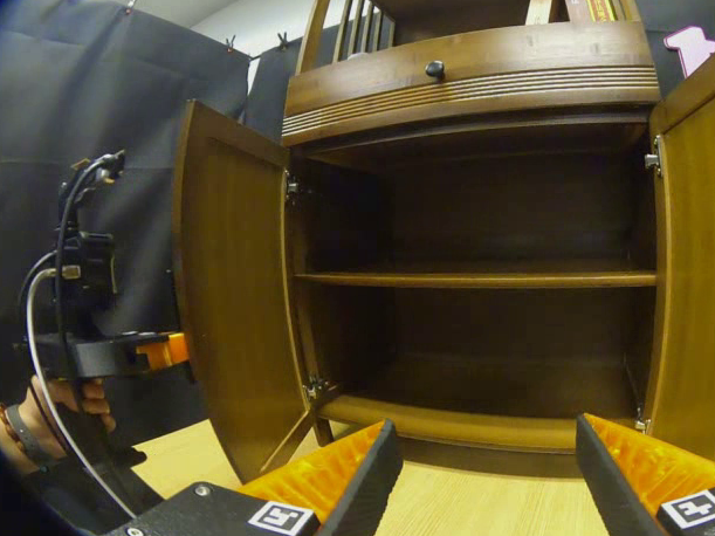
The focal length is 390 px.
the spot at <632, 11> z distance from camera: 29.4 centimetres
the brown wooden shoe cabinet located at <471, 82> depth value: 42.5 centimetres
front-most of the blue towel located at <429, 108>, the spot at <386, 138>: not in the image
